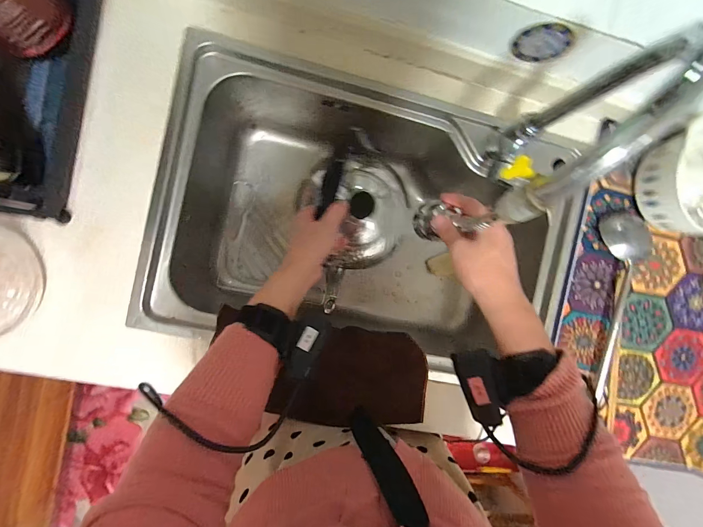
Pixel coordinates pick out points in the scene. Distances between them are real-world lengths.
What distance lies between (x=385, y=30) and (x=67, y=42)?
441mm

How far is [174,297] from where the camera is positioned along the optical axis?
1.653 feet

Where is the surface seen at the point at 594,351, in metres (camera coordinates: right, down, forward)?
(0.430, 0.156, 0.573)

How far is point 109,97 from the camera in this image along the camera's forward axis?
47.9 cm

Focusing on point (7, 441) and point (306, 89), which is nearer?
point (306, 89)

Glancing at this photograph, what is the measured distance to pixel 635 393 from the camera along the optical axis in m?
0.586

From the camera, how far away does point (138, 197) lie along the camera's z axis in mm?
547

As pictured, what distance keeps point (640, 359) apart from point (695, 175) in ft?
1.067

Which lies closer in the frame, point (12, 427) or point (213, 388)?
point (213, 388)

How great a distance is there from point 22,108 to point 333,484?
0.604m

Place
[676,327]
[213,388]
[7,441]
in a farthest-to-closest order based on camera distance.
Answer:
[7,441] > [676,327] > [213,388]

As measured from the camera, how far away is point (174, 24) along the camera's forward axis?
0.463 metres

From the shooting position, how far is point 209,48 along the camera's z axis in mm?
474

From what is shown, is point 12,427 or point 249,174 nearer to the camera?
point 249,174

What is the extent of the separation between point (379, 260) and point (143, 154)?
1.440 ft

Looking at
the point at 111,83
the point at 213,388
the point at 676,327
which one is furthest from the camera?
the point at 676,327

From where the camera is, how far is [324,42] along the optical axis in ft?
1.670

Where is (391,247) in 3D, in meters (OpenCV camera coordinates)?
(0.070, -0.029, 0.575)

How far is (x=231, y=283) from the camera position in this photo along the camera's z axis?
25.83 inches

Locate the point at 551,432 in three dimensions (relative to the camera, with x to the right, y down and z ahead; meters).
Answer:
(0.169, 0.143, 0.274)

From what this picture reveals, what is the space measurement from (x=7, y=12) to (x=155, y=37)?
0.151m

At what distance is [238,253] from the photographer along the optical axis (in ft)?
2.244

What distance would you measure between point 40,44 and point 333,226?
0.434 m
